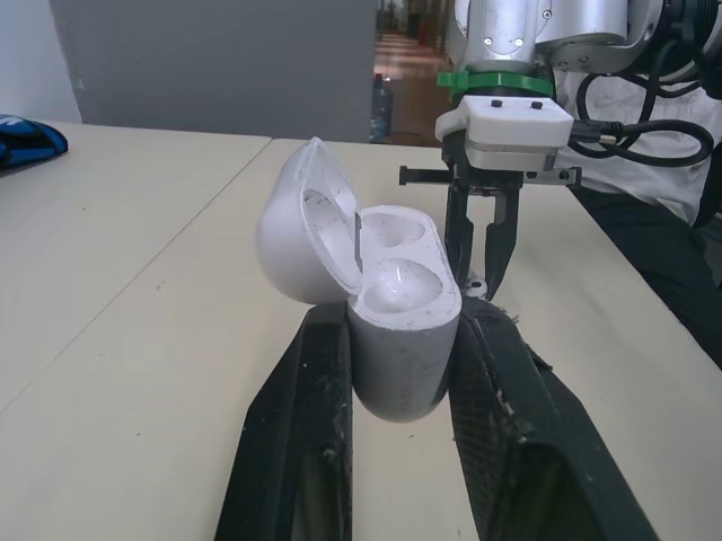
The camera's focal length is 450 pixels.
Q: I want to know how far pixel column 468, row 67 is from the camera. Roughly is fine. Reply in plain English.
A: Judging by eye, pixel column 468, row 67 is 25 centimeters from the camera.
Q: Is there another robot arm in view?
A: Yes, at the upper right.
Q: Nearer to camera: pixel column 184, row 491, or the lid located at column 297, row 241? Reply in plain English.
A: Between pixel column 184, row 491 and the lid located at column 297, row 241, the one more in the foreground is the lid located at column 297, row 241.
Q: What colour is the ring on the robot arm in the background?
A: The ring is green.
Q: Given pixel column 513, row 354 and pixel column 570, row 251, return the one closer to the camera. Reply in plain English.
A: For pixel column 513, row 354 versus pixel column 570, row 251, closer to the camera is pixel column 513, row 354.
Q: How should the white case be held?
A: Grip its sides gently and keep clear of the hinge so the lid can move freely.
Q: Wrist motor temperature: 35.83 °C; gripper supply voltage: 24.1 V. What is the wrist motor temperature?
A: The wrist motor temperature is 35.83 °C.
